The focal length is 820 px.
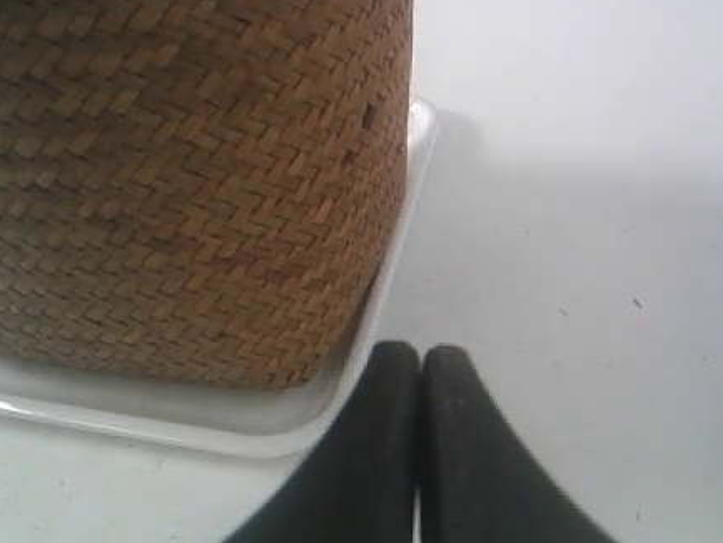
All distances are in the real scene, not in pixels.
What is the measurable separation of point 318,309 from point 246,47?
4.37 inches

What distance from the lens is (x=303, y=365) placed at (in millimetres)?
315

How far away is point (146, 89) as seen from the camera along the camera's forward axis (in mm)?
220

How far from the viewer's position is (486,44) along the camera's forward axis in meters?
0.549

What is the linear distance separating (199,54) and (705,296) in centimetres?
25.0

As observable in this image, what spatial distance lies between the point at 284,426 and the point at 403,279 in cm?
9.1

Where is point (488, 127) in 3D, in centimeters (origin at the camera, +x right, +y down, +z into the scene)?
(7.3, -8.3, 46.7)

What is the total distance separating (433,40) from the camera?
554mm

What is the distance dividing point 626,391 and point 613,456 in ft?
0.105

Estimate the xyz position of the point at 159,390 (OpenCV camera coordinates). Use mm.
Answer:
(-76, 44, 325)

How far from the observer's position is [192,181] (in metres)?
0.242

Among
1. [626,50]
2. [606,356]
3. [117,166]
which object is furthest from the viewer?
[626,50]

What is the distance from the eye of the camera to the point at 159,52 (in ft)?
0.697

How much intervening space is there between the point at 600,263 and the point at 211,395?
0.181m

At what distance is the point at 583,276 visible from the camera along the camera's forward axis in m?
0.368

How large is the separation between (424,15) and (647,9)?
0.168m

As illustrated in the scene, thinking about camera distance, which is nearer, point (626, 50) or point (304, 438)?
point (304, 438)

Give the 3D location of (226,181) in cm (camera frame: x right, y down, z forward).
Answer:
(-4.0, -2.7, 24.4)

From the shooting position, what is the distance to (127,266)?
0.869ft

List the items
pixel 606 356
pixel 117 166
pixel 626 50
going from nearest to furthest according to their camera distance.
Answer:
pixel 117 166 → pixel 606 356 → pixel 626 50

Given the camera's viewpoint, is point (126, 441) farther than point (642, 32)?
No

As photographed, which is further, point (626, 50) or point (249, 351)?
point (626, 50)

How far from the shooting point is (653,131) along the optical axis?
46.1cm
